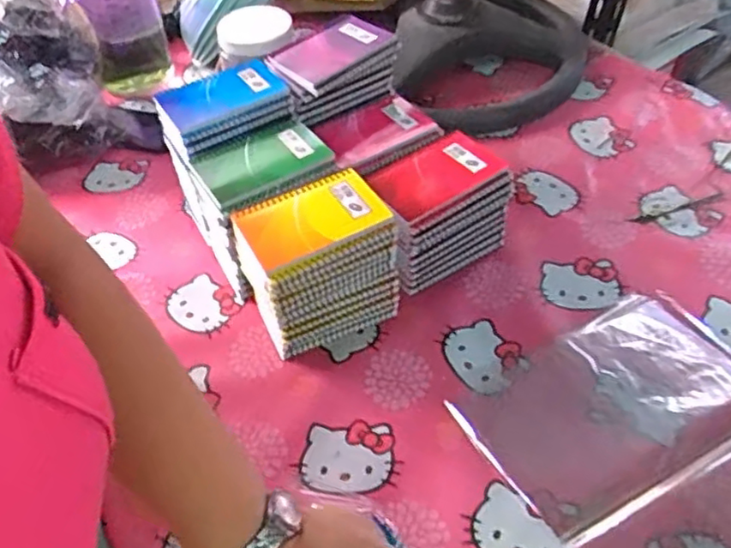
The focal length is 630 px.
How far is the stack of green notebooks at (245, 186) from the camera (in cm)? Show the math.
Edge pixels: (316, 134), (224, 273)
Actual span ≈ 18.6 cm
Span in the image = sqrt((316 - 224)^2 + (273 - 134)^2) = 167 px
Depth = focal length * actual span / span in the image = 630 * 18.6 / 167 = 70.2 cm
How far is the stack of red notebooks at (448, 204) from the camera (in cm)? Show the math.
Edge pixels: (398, 238), (513, 179)
Actual span ≈ 14.1 cm
Span in the image = sqrt((513 - 398)^2 + (238 - 179)^2) = 129 px
Depth = focal length * actual span / span in the image = 630 * 14.1 / 129 = 68.9 cm
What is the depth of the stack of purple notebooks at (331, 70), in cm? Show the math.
Edge pixels: (292, 95), (396, 37)
Actual span ≈ 14.4 cm
Span in the image = sqrt((396 - 292)^2 + (95 - 37)^2) = 119 px
Depth = focal length * actual span / span in the image = 630 * 14.4 / 119 = 76.2 cm
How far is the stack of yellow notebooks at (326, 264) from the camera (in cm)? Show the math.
Edge pixels: (247, 281), (397, 221)
Actual span ≈ 16.3 cm
Span in the image = sqrt((397 - 247)^2 + (281 - 221)^2) = 162 px
Depth = focal length * actual span / span in the image = 630 * 16.3 / 162 = 63.4 cm
